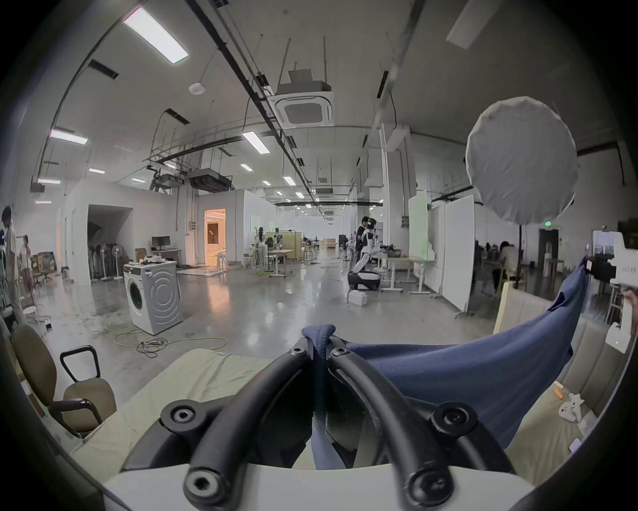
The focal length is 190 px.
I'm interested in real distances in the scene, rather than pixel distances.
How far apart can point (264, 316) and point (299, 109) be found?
3.33 metres

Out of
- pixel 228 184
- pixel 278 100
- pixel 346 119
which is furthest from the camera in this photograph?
pixel 228 184

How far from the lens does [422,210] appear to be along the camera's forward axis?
3.60 meters

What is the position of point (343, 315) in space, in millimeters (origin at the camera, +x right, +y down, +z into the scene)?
(361, 877, 2698)

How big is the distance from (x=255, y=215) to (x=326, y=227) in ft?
9.44

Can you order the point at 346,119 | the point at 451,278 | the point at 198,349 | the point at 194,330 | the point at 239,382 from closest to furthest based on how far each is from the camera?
the point at 239,382, the point at 198,349, the point at 194,330, the point at 451,278, the point at 346,119

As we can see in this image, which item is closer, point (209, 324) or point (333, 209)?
point (209, 324)

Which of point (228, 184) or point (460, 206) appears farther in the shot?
point (228, 184)

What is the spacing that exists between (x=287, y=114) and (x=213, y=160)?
5007mm

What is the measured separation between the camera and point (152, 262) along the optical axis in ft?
5.68

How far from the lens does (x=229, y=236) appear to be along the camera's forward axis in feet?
21.70

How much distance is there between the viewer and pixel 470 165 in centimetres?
79.4

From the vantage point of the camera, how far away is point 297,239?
713.6 cm

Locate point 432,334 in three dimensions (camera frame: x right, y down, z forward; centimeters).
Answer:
(136.4, 93.7, 189.0)

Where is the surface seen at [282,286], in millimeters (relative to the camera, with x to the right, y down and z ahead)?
(-867, 707, 4372)

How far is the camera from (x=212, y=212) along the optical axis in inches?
259.01

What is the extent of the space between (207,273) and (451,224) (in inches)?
252.69

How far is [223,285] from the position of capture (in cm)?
423.7

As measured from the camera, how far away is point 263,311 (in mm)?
2851

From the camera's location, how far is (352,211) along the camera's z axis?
7.25 meters

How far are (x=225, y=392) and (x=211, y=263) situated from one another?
23.227ft

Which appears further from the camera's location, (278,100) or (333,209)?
(333,209)

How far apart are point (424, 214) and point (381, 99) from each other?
9.263 ft
